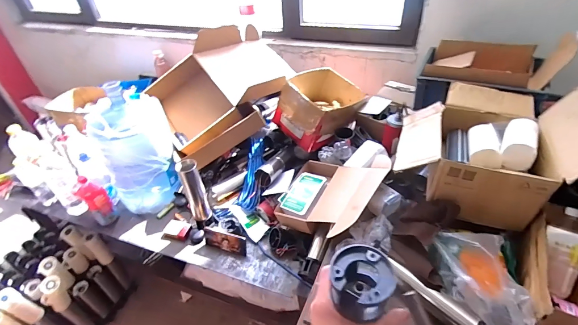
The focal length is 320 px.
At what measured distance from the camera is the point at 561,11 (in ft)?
4.069

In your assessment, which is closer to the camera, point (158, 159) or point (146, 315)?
point (158, 159)

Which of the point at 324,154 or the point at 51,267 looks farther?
the point at 51,267

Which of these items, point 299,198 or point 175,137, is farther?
point 175,137

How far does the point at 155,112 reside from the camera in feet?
3.997

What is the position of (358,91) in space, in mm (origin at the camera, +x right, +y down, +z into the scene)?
(312, -317, 1417)

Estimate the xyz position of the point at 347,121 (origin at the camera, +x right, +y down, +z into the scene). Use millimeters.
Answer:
(240, -167, 1303)

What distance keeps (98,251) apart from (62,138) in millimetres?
527

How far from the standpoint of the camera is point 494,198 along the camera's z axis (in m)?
0.819

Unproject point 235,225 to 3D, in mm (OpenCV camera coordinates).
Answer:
(-188, 225, 1121)

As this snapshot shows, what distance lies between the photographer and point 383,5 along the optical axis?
1513 millimetres

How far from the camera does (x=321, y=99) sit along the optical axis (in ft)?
4.937

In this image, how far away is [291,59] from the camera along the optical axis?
173.9 centimetres

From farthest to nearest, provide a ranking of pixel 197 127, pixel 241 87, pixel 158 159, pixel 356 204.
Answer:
pixel 197 127 > pixel 241 87 > pixel 158 159 > pixel 356 204

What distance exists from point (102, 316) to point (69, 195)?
2.328 feet

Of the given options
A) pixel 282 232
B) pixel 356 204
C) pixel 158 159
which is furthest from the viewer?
pixel 158 159

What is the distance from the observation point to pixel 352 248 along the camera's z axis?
389 mm

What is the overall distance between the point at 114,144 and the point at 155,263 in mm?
916

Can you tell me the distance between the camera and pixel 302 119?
121.0 centimetres

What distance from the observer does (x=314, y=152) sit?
126.1 cm

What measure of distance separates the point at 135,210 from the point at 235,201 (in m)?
0.426

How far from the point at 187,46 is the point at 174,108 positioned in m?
0.804

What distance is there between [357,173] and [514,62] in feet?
2.523
